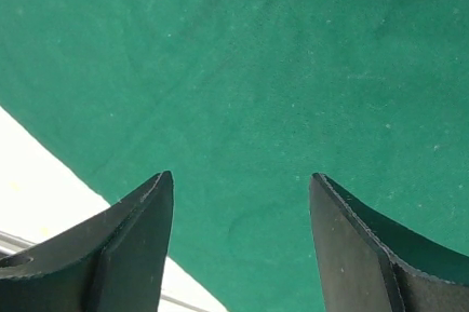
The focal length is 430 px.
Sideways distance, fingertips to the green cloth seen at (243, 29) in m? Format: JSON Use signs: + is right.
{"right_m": 0.001}
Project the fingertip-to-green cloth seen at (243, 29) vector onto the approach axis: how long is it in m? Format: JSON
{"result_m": 0.107}
